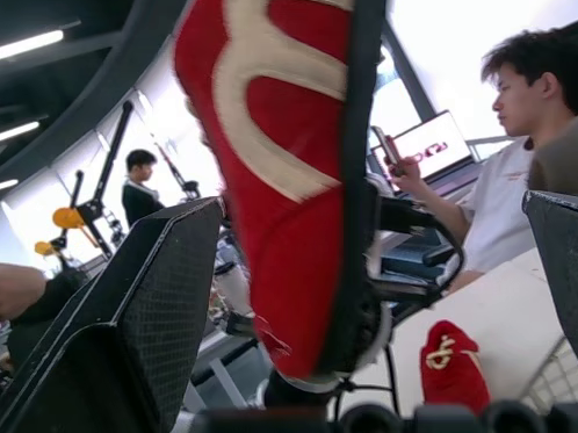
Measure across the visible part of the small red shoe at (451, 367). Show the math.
Actual size ~ 6.7 cm
Opposite edges: (421, 367), (479, 367)
Size in pixels = 479 - 421 = 58 px
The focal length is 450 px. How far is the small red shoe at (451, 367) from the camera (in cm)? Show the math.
Distance from the camera = focal length * actual size / size in pixels = 450 * 6.7 / 58 = 52.0 cm
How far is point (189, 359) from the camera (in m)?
0.083
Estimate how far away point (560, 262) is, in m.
0.092
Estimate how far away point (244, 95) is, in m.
0.112
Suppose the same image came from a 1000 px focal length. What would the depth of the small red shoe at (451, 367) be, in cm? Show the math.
Distance from the camera = focal length * actual size / size in pixels = 1000 * 6.7 / 58 = 115.5 cm
